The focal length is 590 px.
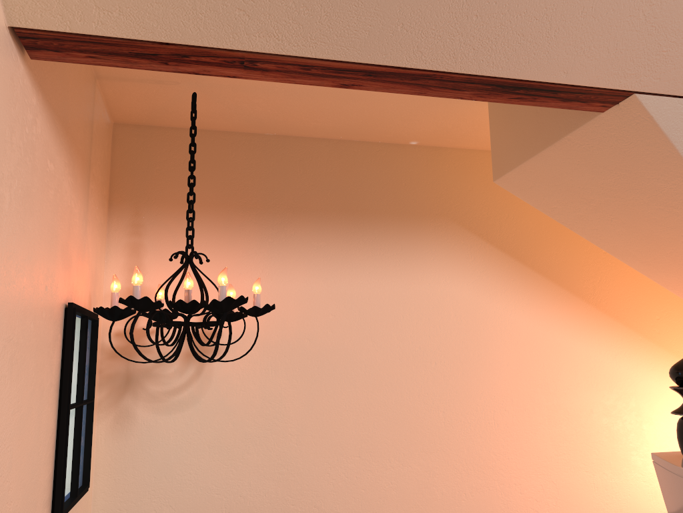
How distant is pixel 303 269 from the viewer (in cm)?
266

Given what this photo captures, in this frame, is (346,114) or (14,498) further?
(346,114)

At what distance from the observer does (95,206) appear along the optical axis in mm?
2236

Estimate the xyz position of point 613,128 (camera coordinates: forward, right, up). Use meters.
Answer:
(1.73, 0.80, 0.44)

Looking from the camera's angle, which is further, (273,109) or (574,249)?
(574,249)

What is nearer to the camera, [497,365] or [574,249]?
[497,365]

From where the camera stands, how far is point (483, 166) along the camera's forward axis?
2967 mm

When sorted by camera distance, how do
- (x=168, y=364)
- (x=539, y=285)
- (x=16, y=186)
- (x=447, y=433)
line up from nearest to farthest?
(x=16, y=186), (x=168, y=364), (x=447, y=433), (x=539, y=285)

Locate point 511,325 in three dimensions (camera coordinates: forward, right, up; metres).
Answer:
(2.84, 0.82, -0.22)

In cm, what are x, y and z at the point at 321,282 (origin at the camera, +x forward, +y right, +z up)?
(267, -9, -1)

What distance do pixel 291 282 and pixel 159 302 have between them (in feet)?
2.76

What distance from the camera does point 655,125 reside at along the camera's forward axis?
1638mm

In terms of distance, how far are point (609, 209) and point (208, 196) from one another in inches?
64.3

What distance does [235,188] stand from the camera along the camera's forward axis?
8.73 ft

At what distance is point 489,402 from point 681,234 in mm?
1137

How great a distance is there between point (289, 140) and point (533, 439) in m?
1.81

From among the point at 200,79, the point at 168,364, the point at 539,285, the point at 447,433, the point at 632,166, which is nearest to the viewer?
the point at 632,166

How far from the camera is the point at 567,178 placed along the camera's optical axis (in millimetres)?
2066

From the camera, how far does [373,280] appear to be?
2.72m

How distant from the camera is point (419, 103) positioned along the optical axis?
2452 millimetres

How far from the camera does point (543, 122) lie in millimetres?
1993

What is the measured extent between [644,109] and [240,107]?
154 cm

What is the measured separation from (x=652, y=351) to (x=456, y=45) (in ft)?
7.38
